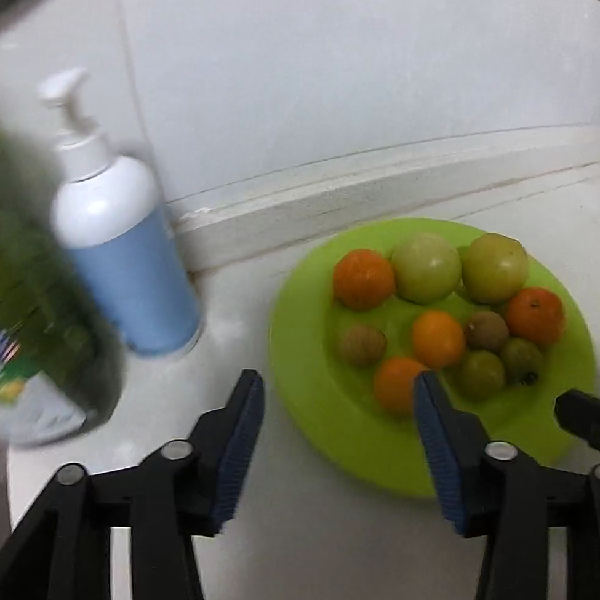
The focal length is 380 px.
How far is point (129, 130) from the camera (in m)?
0.208
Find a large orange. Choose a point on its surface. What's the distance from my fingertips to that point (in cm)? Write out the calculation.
Where the fingertips would meet: pixel (337, 381), depth ≈ 13.1 cm
Large orange: pixel (365, 274), depth ≈ 24.2 cm
Forward = object depth − fingertip depth = 24.2 − 13.1 = 11.1 cm
Right of the fingertips ≈ 1.8 cm
Down from the fingertips ≈ -4.0 cm
Distance = √(forward² + right² + down²) = √(11.1² + 1.8² + (-4.0)²) = 11.9 cm
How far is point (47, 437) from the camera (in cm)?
16.9
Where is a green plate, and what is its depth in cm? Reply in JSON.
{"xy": [327, 394], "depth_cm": 20.9}
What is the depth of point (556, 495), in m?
0.062
